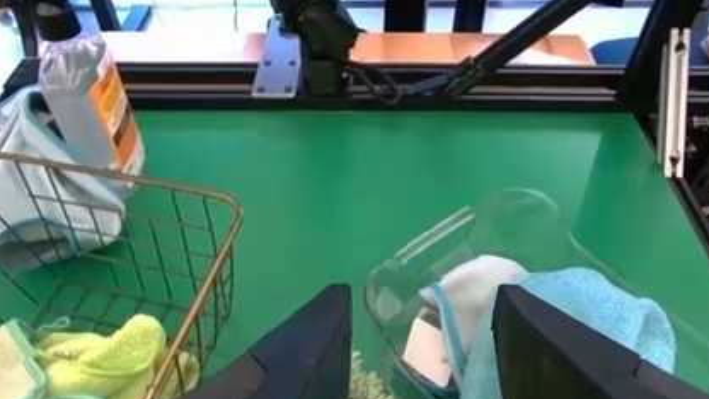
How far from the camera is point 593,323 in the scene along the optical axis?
11.42 inches

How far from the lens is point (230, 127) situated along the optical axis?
0.63m

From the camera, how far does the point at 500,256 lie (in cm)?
42.8

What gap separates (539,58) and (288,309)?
0.48 metres

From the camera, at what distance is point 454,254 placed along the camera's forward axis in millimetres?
420

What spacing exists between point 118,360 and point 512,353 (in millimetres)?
313

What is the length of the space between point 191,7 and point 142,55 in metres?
1.81

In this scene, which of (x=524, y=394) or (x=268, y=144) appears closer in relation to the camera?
(x=524, y=394)

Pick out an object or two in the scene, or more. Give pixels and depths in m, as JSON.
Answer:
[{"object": "spray bottle", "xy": [82, 75], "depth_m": 0.456}]

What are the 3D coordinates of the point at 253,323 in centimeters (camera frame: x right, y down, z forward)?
(-8.4, 10.3, 45.8)

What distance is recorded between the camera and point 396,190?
565mm

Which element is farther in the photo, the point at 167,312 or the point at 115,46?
the point at 115,46

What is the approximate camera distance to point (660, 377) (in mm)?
67

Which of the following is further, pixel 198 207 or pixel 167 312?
pixel 198 207

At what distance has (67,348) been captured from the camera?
1.189 ft

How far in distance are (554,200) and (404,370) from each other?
0.26 m

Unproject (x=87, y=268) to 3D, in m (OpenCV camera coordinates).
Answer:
(-0.239, 0.062, 0.493)

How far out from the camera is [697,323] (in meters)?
0.46
